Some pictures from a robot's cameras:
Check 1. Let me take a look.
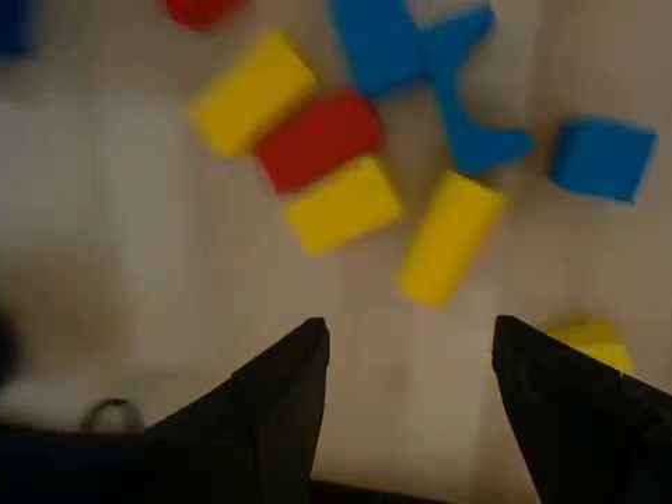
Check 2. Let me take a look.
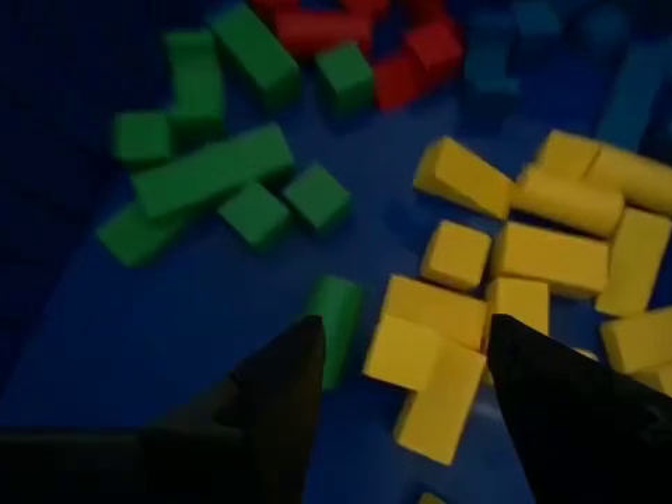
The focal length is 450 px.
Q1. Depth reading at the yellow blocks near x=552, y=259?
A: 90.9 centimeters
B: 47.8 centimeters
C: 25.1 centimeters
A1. C

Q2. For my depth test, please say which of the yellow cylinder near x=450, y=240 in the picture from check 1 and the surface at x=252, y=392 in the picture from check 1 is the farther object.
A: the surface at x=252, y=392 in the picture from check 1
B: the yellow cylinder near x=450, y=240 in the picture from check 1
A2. B

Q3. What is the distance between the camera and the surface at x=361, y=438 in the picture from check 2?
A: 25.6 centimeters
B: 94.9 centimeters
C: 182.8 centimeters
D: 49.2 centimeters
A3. A

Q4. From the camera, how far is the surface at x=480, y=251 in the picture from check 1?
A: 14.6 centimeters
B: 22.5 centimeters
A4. B

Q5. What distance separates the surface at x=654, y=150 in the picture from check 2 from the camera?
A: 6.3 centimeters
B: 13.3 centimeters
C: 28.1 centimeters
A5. C

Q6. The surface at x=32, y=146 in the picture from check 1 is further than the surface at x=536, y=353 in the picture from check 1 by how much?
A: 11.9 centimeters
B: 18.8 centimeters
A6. B

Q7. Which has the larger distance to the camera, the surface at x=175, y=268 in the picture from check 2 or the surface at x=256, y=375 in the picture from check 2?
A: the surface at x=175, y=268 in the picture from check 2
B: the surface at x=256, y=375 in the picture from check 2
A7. A

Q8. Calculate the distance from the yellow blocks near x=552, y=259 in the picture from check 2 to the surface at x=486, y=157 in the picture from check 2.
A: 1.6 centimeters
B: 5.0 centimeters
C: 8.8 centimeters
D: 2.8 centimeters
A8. C

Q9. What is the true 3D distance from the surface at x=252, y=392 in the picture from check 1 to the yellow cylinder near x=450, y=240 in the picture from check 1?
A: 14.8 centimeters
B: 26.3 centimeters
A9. A

